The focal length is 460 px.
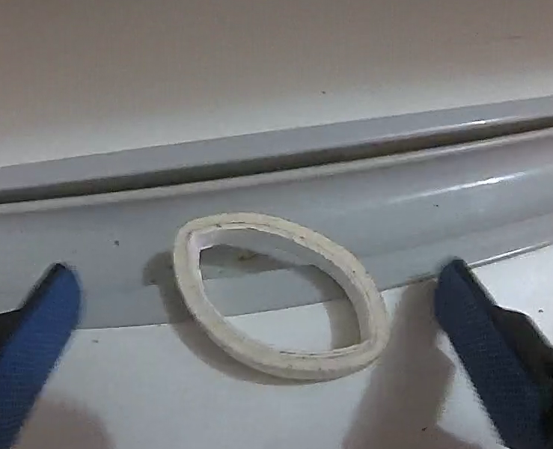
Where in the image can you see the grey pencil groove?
[475, 194]

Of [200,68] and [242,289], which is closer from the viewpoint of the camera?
[242,289]

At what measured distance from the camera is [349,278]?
12.7 centimetres

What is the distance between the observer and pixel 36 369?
91 millimetres

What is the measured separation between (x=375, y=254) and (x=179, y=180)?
6.7 centimetres

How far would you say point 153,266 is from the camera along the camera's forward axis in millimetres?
137

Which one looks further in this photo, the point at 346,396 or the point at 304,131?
the point at 304,131

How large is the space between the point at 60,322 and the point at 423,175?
0.120m

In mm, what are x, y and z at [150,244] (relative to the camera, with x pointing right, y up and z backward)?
(-39, -7, -139)

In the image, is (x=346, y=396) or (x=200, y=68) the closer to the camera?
(x=346, y=396)

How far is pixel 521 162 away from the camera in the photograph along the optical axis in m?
0.152

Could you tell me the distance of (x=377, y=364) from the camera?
0.415ft

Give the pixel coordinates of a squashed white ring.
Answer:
[278,301]

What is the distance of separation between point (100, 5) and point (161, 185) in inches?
3.90

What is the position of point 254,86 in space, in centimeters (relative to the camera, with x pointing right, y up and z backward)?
(-0.8, 5.0, -16.1)

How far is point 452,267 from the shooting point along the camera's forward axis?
0.379 ft

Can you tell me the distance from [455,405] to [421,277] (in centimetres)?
4.2

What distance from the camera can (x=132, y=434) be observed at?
11.7cm

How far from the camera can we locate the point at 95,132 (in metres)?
0.152
